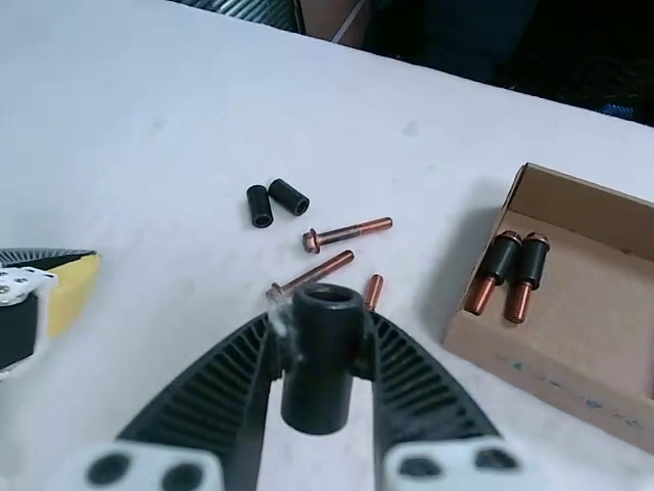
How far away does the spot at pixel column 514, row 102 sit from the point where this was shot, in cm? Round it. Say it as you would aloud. Forty-six centimetres.
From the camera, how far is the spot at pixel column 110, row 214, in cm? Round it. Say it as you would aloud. Thirty-nine centimetres.
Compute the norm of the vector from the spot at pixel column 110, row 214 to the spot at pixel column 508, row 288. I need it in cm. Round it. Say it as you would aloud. Thirty-three centimetres.
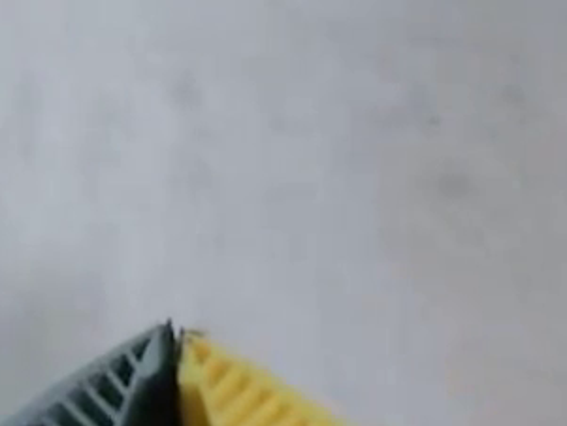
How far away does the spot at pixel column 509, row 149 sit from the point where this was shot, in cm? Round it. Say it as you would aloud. Twenty centimetres.
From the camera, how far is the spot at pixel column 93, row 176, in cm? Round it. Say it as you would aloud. Twenty centimetres.
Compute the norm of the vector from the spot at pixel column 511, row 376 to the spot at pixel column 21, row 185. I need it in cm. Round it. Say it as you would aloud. Twelve centimetres.
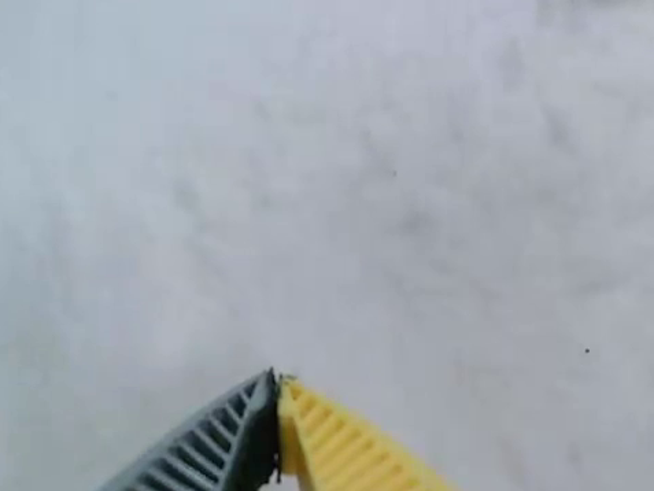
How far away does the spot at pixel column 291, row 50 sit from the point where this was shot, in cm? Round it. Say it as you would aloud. Nineteen centimetres.
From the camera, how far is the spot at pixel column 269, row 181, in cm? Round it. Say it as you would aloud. Eighteen centimetres.
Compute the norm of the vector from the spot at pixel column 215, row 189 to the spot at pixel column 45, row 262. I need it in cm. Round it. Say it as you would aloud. Six centimetres.
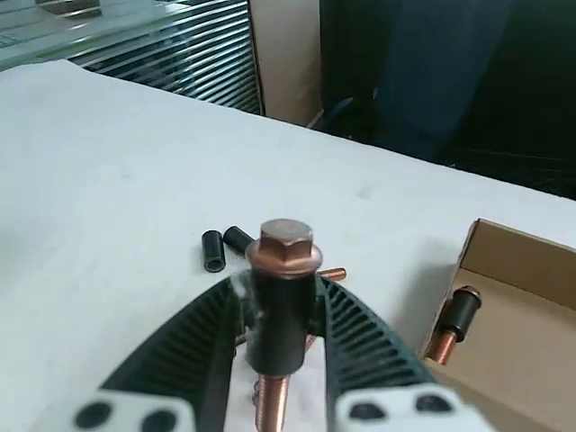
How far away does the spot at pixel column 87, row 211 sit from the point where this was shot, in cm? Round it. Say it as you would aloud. Forty centimetres.
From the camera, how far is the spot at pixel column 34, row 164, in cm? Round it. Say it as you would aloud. Forty-seven centimetres.
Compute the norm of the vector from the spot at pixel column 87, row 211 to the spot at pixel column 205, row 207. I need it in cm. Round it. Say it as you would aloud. Eleven centimetres.
